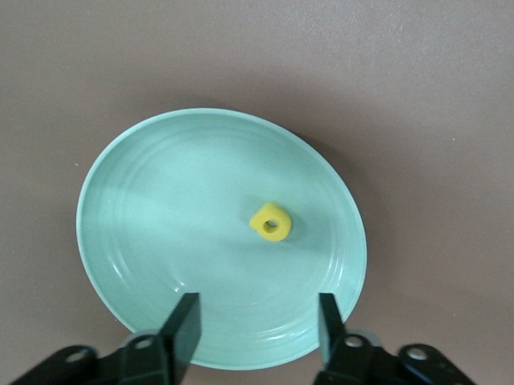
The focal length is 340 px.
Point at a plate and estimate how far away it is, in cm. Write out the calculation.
Position in the image: (172, 194)
Edges: (90, 168), (354, 305)
Span in the image = sqrt((354 - 90)^2 + (305 - 168)^2) = 297 px
Physical span ≈ 19.6 cm
Depth = focal length * physical span / span in the image = 340 * 19.6 / 297 = 22.4 cm
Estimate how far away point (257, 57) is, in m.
0.211
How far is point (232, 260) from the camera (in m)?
0.256
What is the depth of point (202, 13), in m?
0.206
